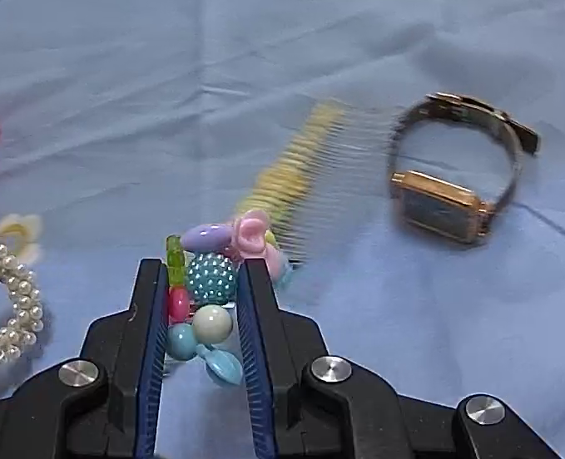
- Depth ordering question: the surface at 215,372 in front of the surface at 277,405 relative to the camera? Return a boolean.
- false
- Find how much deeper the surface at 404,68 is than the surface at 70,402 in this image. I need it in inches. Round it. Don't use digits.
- six inches
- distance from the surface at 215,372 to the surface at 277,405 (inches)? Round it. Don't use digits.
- two inches
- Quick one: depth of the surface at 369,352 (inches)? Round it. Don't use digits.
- seven inches
